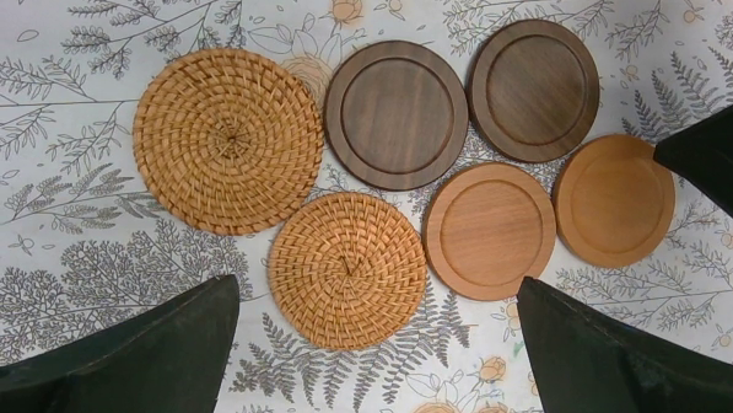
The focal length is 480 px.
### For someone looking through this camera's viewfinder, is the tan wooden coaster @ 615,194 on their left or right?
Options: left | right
right

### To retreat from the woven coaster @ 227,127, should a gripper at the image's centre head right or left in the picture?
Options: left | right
right

